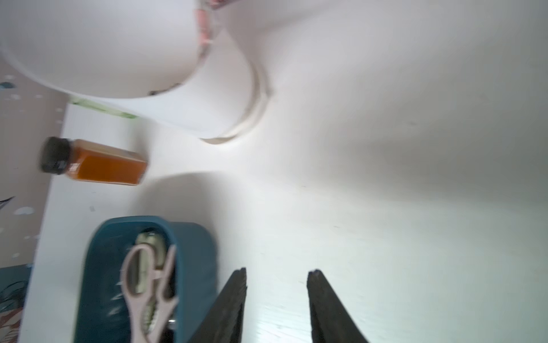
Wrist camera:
orange bottle (x, y): (106, 169)
the surface at (380, 178) distance from lens: 18.3 centimetres
